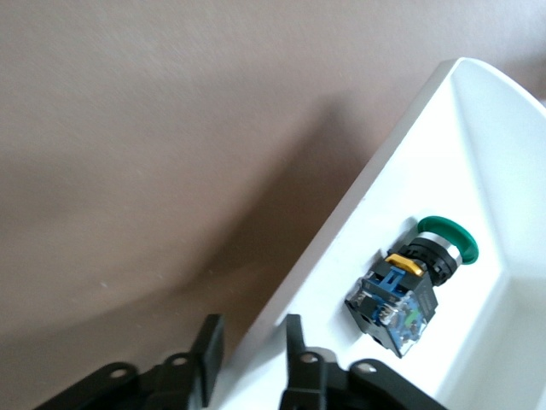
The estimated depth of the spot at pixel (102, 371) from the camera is 0.109 meters.
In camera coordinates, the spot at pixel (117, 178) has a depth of 0.171 meters.
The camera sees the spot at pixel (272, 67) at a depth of 0.210 meters.
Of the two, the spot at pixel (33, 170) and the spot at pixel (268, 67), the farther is the spot at pixel (268, 67).
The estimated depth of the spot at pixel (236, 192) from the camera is 0.217 meters.
